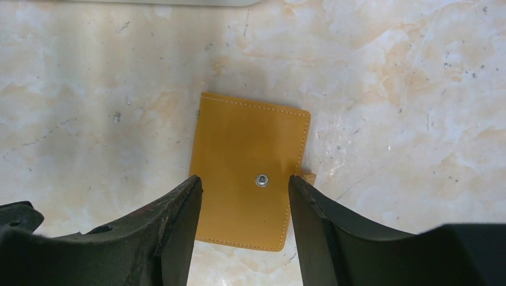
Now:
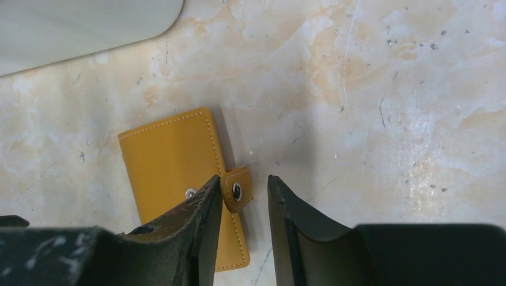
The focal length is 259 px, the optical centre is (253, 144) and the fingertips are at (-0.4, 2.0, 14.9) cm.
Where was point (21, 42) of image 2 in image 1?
out of view
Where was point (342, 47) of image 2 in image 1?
[410, 61]
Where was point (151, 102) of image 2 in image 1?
[219, 72]
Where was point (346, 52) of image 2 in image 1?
[413, 65]
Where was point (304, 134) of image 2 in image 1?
[366, 126]
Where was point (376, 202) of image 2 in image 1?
[410, 186]
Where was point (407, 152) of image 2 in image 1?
[439, 150]
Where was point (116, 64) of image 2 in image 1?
[181, 22]
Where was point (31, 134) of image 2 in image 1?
[41, 80]
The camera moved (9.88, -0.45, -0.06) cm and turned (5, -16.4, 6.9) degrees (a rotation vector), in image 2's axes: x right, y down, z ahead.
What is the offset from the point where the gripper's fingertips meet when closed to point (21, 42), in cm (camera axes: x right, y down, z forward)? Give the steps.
Match in image 1: out of view, so can't triangulate
Estimated depth ~ 16.0 cm
Right of the camera ~ -14.5 cm
Down from the camera ~ -6.4 cm
From the fingertips = (right, down, depth) - fingertips = (-14.5, -6.4, 16.0) - (-0.4, 2.0, 14.9) = (-14.1, -8.4, 1.1) cm
Would closing now pinch that exact spot? no
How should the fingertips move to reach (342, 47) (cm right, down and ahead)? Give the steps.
Match in image 1: (410, 61)
Lens distortion: small
With the camera's turn undone = (410, 61) rotated by (-5, 16.4, -6.9) degrees = (515, 41)
Parallax in x = 515 - 342 = 173 px
Pixels from centre = 515 - 253 = 262 px
Depth = (focal length * move right - pixels from centre * move ahead) / parallax = (259 * 9.88 - 262 * (-0.06)) / 173 = (2558.92 - (-15.72)) / 173 = 2574.64 / 173 = 14.9 cm
Right of the camera = (x - centre x) * depth / focal length = (342 - 253) * 14.9 / 259 = 5.1 cm
Down from the camera = (y - centre y) * depth / focal length = (47 - 144) * 14.9 / 259 = -5.6 cm
From the fingertips = (right, down, depth) - fingertips = (5.1, -5.6, 14.9) - (-0.4, 2.0, 14.9) = (5.5, -7.6, 0.0) cm
Would closing now pinch that exact spot? no
